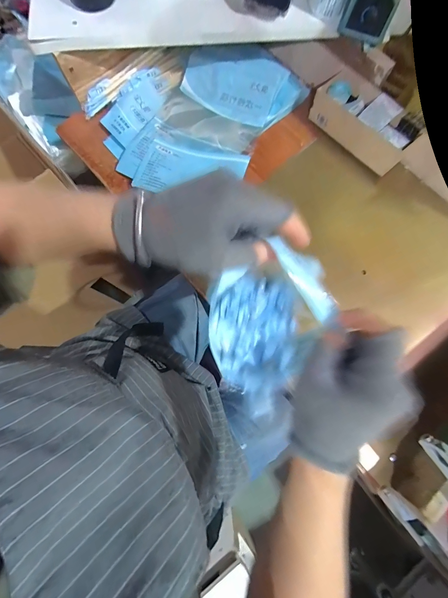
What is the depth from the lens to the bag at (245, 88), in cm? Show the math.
Opposite edges: (191, 53), (291, 111)
True span parallel to the image plane ≈ 24.1 cm
Span in the image = √((291 − 191)² + (111 − 53)²) = 116 px
Focal length ≈ 260 px
Depth = focal length × true span / span in the image = 260 × 24.1 / 116 = 54.0 cm
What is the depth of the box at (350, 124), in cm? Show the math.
Opposite edges: (317, 88), (386, 173)
True span parallel to the image plane ≈ 22.1 cm
Span in the image = √((386 − 317)² + (173 − 88)²) = 109 px
Depth = focal length × true span / span in the image = 260 × 22.1 / 109 = 52.7 cm
